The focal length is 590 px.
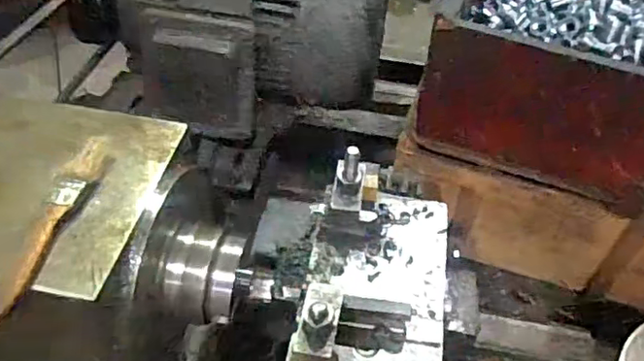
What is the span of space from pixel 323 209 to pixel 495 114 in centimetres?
20.1

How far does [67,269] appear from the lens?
36.9 cm

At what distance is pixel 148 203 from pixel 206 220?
305 millimetres

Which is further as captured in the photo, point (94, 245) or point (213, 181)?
point (213, 181)

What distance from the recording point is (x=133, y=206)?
0.401 m

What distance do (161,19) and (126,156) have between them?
0.695ft

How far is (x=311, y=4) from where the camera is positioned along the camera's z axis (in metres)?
0.640

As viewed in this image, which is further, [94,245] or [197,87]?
[197,87]

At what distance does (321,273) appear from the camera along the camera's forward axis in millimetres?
488

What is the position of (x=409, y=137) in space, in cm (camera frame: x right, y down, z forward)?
(9.5, -4.7, 63.6)

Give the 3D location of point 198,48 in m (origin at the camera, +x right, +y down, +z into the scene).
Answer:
(-0.125, -0.135, 0.597)

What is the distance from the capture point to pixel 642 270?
0.635 metres

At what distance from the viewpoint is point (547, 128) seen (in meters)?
0.565

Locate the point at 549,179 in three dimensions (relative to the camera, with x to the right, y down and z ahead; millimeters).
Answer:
(235, -2, 603)

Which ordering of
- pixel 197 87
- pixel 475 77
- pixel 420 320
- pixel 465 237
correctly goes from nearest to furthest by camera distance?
pixel 420 320
pixel 475 77
pixel 197 87
pixel 465 237

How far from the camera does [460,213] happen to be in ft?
2.197

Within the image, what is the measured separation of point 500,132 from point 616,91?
11.5 cm

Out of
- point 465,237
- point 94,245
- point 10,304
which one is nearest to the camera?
point 10,304

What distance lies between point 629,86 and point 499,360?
0.884ft

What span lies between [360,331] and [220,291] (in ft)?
0.356

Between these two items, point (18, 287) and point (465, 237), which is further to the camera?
point (465, 237)

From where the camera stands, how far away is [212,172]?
0.711m

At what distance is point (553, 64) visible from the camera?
1.685 feet
